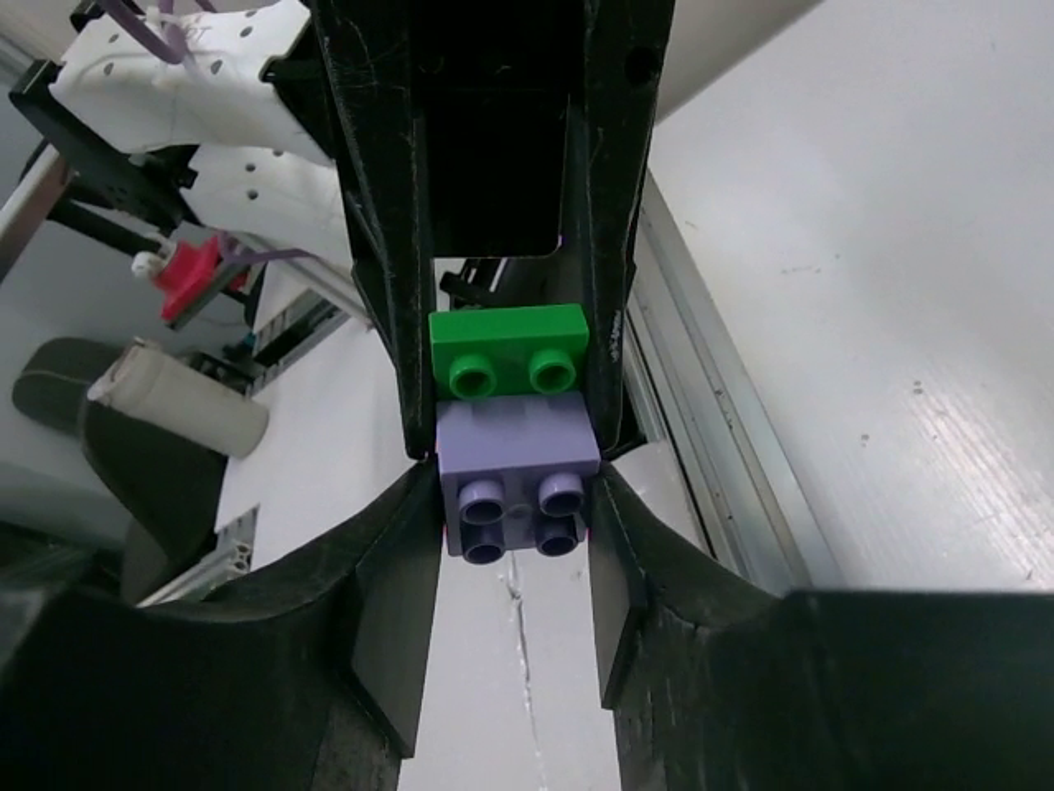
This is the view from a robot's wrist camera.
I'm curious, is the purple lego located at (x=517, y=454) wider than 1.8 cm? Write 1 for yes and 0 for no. 1
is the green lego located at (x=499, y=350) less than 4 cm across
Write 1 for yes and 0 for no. 1
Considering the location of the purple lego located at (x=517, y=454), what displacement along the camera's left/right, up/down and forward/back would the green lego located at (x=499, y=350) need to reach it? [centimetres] 0.4 cm right, 2.1 cm down and 0.1 cm back
